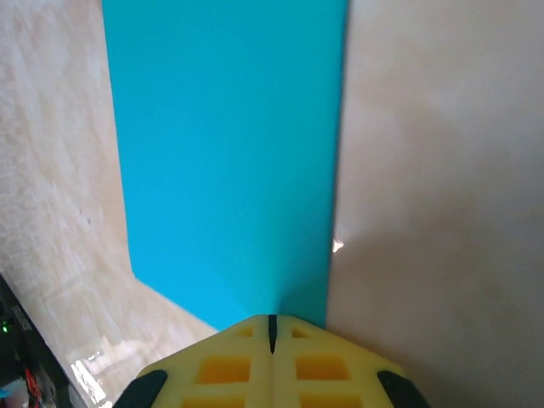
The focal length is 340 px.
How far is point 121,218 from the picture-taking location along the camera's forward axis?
146mm

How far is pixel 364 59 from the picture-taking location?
63mm

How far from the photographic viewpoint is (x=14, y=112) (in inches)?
8.35

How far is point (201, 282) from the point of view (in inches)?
4.51

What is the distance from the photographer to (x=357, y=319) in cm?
7.8

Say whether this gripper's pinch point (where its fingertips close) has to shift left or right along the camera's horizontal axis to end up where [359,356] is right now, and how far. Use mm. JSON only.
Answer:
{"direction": "right", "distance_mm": 17}

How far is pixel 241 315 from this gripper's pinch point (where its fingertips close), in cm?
1.4

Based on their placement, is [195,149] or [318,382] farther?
[195,149]

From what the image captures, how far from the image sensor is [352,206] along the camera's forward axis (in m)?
0.072

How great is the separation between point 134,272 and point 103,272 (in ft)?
0.122

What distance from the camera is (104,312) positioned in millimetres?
187

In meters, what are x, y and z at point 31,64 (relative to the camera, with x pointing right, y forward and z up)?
(-0.126, 0.174, 0.076)

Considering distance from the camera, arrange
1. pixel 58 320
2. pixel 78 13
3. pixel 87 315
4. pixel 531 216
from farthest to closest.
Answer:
pixel 58 320 → pixel 87 315 → pixel 78 13 → pixel 531 216

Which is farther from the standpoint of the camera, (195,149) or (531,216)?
(195,149)

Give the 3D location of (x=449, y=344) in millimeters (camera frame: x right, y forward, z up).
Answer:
(35, 65, -27)

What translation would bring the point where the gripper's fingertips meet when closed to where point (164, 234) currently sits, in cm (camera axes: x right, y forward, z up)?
(-4.0, 3.0, 2.6)

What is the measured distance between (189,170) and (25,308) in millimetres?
338

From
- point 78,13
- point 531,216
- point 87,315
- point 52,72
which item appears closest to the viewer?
point 531,216

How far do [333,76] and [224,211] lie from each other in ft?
0.160

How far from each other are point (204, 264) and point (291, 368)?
0.054 meters

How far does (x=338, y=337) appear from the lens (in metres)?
0.076

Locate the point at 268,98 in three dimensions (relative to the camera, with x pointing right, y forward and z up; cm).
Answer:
(-0.1, 7.8, 2.6)

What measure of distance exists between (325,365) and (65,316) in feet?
0.796

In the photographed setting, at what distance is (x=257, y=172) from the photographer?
0.086 metres

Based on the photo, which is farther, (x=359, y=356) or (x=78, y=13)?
(x=78, y=13)

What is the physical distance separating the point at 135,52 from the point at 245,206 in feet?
0.219

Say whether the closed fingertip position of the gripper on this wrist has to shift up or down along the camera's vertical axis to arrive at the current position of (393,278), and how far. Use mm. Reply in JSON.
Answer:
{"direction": "up", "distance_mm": 21}
